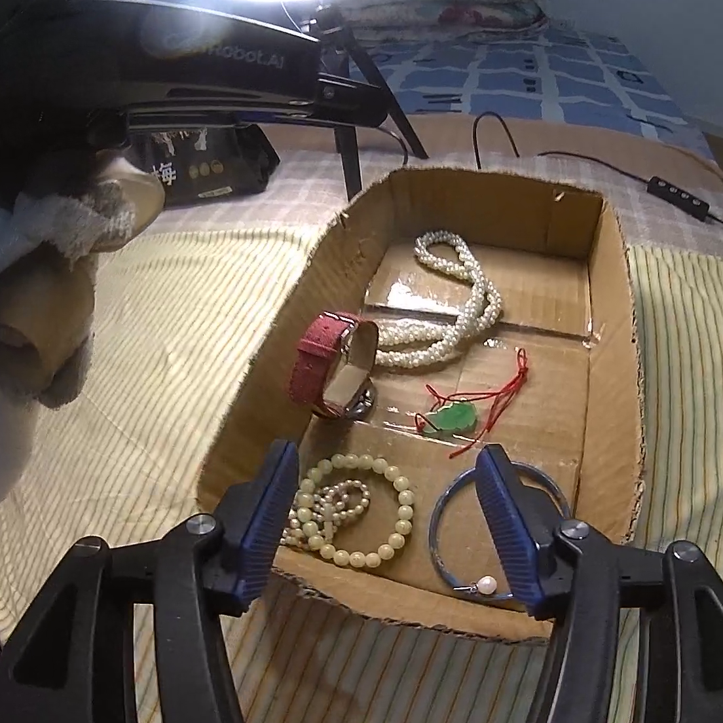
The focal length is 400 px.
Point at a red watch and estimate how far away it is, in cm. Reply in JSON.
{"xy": [337, 346], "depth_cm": 19.5}
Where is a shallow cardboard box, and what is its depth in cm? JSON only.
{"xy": [548, 243], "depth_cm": 27.6}
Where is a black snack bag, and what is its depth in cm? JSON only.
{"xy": [206, 164], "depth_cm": 39.6}
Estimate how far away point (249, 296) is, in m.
0.316
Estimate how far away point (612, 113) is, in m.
0.482
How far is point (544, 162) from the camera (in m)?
0.373
